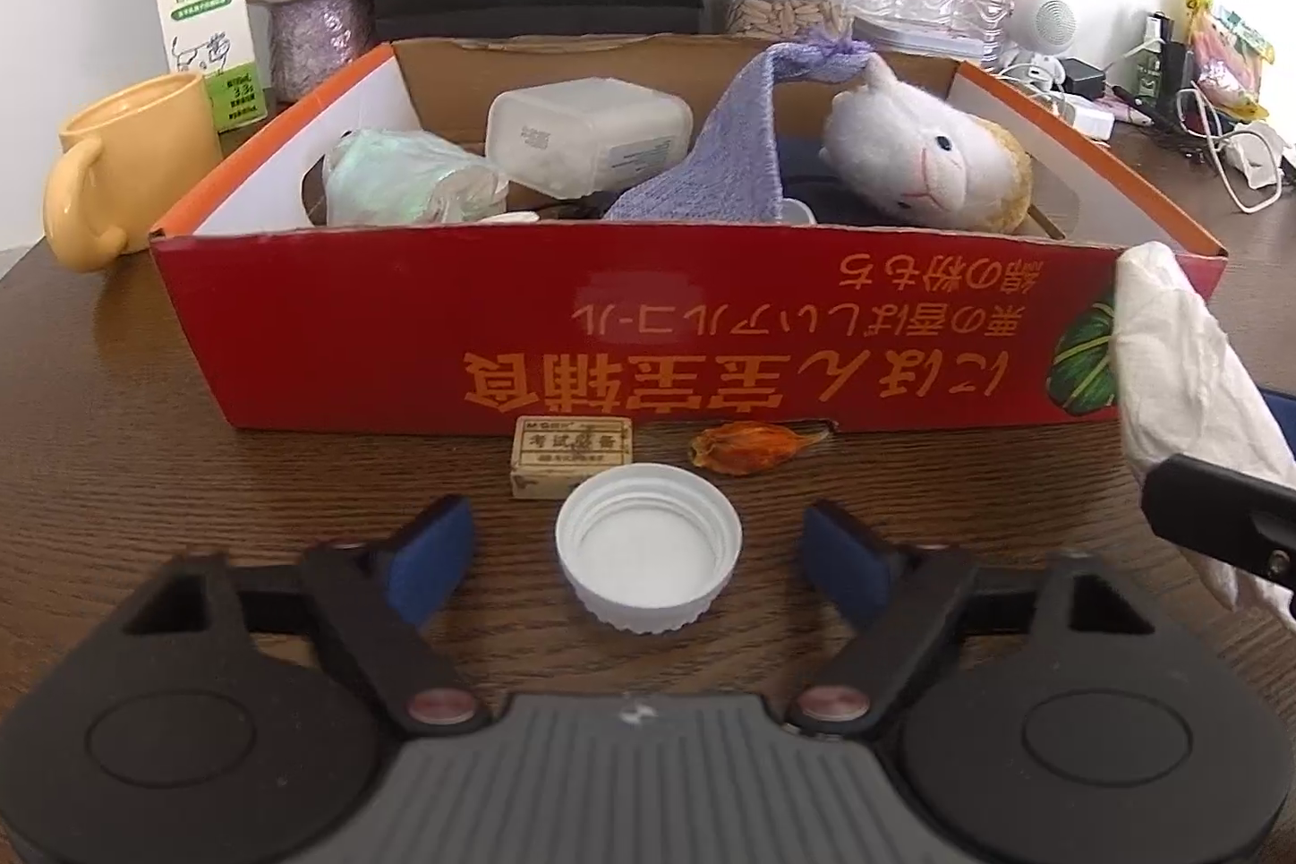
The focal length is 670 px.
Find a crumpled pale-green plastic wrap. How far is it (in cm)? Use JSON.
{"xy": [404, 178], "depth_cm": 22.0}
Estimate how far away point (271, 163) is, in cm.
20.3
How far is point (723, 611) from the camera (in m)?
0.145
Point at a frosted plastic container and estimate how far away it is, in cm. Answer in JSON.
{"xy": [587, 133], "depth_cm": 27.0}
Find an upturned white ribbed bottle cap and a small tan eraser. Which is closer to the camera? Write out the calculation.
Upturned white ribbed bottle cap: at (650, 559), depth ≈ 14.1 cm
Small tan eraser: at (571, 456), depth ≈ 16.9 cm
Compare the depths: 14.1 < 16.9
Answer: upturned white ribbed bottle cap
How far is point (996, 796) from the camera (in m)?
0.041
